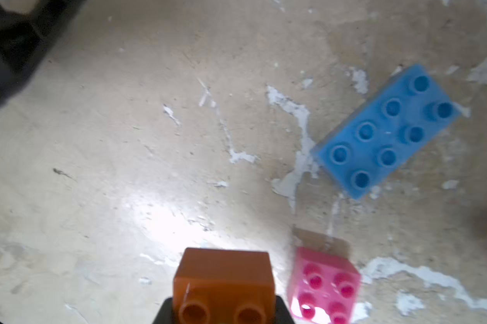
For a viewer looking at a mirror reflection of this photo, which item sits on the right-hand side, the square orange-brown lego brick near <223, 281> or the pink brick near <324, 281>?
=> The square orange-brown lego brick
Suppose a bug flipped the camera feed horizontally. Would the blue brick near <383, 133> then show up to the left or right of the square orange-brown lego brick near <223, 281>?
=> Left
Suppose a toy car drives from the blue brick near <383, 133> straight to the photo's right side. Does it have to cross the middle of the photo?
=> No
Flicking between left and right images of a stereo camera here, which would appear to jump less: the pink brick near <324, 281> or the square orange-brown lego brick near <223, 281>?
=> The pink brick
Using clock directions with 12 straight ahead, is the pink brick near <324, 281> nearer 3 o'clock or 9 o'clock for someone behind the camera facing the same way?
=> 3 o'clock
